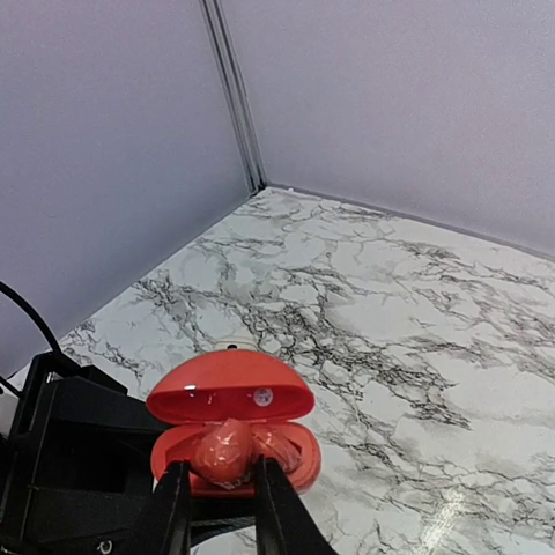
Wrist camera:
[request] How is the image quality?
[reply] Somewhat grainy and soft
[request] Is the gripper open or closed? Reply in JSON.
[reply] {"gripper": "open"}
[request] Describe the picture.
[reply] A black gripper is at a small open red case with something in clear plastic inside, over a white marble-patterned surface with pale panels behind.
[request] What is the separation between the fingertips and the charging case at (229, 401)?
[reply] 22 mm
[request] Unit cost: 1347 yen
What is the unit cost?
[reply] 1347 yen
